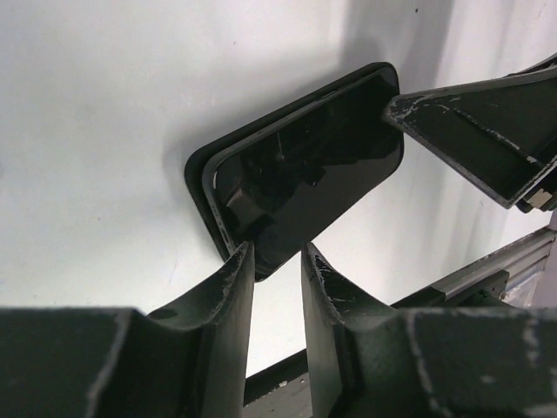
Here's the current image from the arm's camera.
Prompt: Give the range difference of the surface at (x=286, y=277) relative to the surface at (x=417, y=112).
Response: ~4.5 cm

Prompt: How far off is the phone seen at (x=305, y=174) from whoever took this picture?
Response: ~18.8 cm

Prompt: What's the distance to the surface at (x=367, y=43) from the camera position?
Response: ~21.0 cm

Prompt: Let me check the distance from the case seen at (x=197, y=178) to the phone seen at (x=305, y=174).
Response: ~5.9 cm

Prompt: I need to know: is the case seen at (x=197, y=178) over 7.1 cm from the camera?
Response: yes

